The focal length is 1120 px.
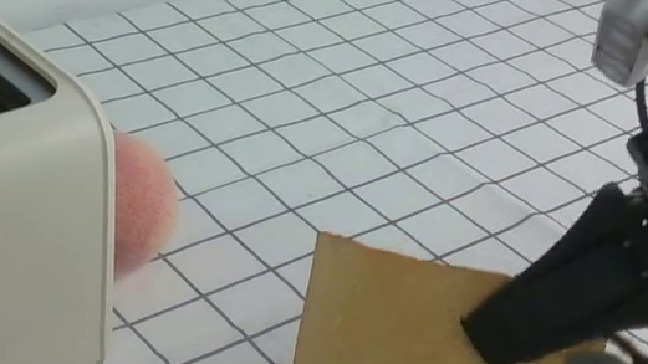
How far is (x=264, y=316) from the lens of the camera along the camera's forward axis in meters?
0.604

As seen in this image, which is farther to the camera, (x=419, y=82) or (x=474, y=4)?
(x=474, y=4)

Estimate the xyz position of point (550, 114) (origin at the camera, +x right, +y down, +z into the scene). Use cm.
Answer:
(16.5, -5.0, 84.5)

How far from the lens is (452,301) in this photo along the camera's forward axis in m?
0.440

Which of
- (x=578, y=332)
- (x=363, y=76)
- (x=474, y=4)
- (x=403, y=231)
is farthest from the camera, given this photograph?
(x=474, y=4)

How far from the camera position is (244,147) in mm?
742

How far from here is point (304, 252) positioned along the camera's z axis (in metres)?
0.656

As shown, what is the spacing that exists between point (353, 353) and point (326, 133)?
345 mm

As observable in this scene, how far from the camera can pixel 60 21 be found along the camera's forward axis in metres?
0.854

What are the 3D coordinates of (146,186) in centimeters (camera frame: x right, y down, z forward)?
(-9.3, 0.3, 58.2)

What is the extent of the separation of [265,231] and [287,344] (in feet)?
0.318

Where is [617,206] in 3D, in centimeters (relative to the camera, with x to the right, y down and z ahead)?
(10.4, 0.9, 41.5)

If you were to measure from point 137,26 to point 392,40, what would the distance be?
20.7cm

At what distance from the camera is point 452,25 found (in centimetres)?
95.4

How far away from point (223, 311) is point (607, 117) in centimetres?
38.3

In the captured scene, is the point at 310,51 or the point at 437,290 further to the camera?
the point at 310,51

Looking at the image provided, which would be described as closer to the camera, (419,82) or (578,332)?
(578,332)

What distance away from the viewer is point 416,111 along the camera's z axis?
0.821 metres

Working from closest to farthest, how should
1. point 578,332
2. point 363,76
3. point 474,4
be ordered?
point 578,332, point 363,76, point 474,4

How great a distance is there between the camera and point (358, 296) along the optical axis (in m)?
0.446

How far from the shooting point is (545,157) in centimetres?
79.5

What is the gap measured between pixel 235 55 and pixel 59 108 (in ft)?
1.379

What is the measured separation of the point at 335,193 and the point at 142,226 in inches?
6.61
